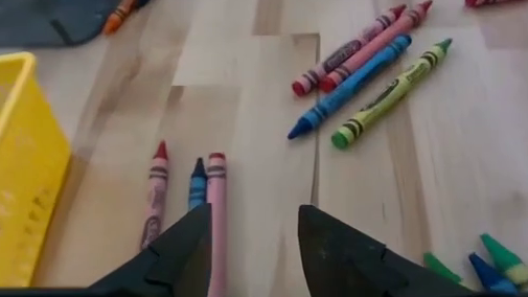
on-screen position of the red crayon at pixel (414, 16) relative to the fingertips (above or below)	above
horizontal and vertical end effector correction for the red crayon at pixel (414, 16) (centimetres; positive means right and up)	[10, 7]
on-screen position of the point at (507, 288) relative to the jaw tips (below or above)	below
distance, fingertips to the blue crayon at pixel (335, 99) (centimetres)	9
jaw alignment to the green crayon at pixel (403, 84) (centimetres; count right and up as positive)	[8, 3]
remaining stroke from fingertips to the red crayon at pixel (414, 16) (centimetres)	11
